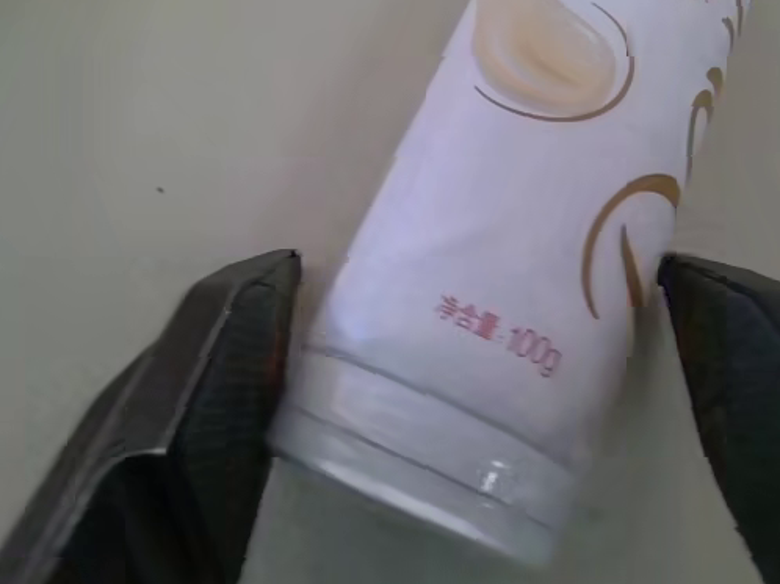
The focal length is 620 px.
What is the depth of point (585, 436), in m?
0.078
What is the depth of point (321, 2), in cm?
12.7
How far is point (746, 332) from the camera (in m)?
0.076
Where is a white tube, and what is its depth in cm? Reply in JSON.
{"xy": [465, 349], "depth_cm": 7.5}
